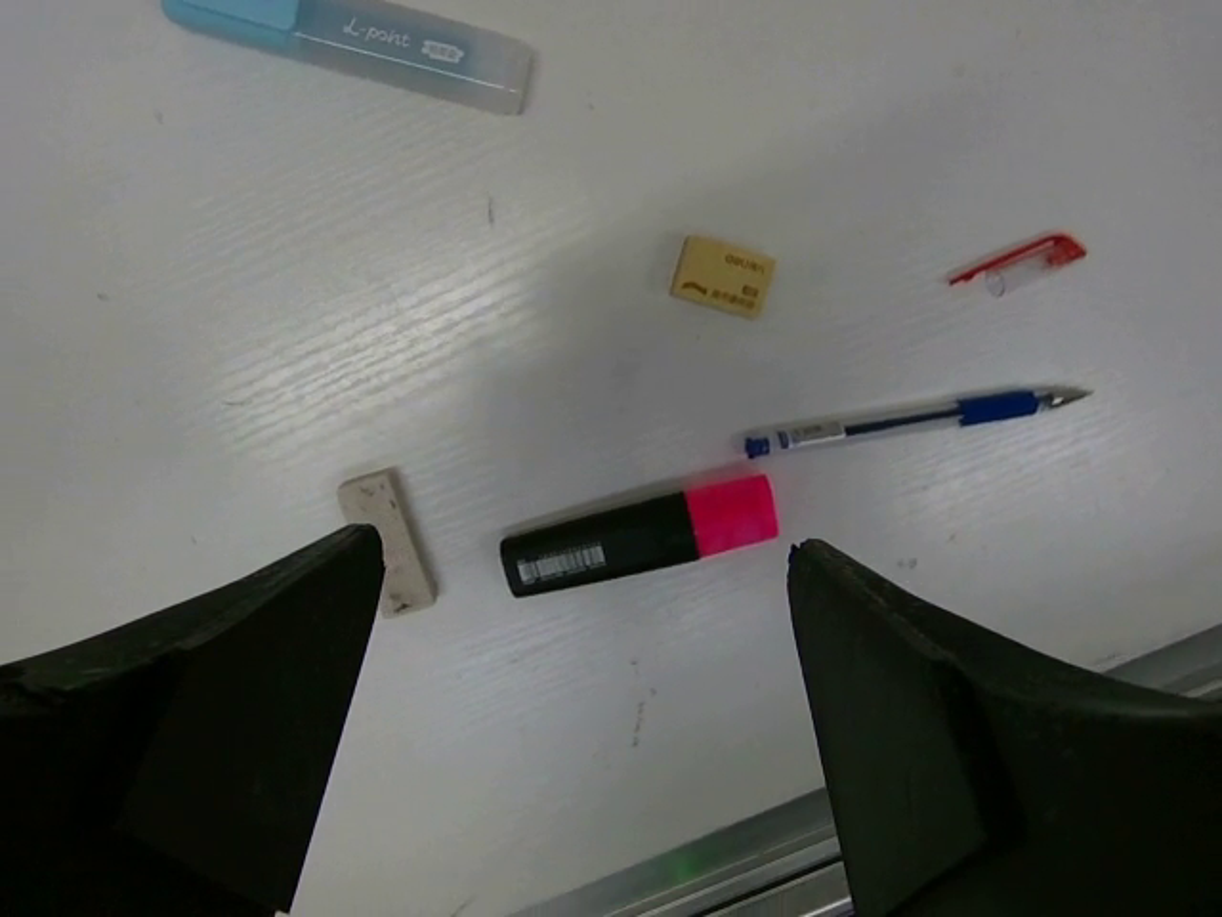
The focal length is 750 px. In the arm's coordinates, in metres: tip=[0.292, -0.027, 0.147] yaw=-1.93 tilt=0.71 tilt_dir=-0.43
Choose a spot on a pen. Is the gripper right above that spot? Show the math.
Pen: at (982, 409)
Spot straight below the gripper: (575, 445)
Gap right in the image ≈ 0.157 m
Gap up in the image ≈ 0.015 m
Image right, in the arm's axes = (cos(yaw), sin(yaw)) = (cos(-1.93), sin(-1.93)) = (-0.352, -0.936)
Image up, in the arm's axes = (-sin(yaw), cos(yaw)) = (0.936, -0.352)
Move = gap right · image right + gap up · image up = 0.157 · (-0.352, -0.936) + 0.015 · (0.936, -0.352) = (-0.041, -0.152) m
New position = tip + move = (0.292, -0.027) + (-0.041, -0.152) = (0.251, -0.179) m
Length of the move = √((-0.041)² + (-0.152)²) = 0.157 m
Lined up (within 0.02 m)? 0.157 ≥ 0.02, so no
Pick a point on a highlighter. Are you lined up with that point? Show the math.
Highlighter: at (697, 524)
Spot straight below the gripper: (575, 445)
Gap right in the image ≈ 0.046 m
Gap up in the image ≈ -0.028 m
Image right, in the arm's axes = (cos(yaw), sin(yaw)) = (cos(-1.93), sin(-1.93)) = (-0.352, -0.936)
Image up, in the arm's axes = (-sin(yaw), cos(yaw)) = (0.936, -0.352)
Move = gap right · image right + gap up · image up = 0.046 · (-0.352, -0.936) + (-0.028) · (0.936, -0.352) = (-0.042, -0.033) m
New position = tip + move = (0.292, -0.027) + (-0.042, -0.033) = (0.250, -0.060) m
Length of the move = √((-0.042)² + (-0.033)²) = 0.053 m
Lined up (within 0.02 m)? 0.053 ≥ 0.02, so no
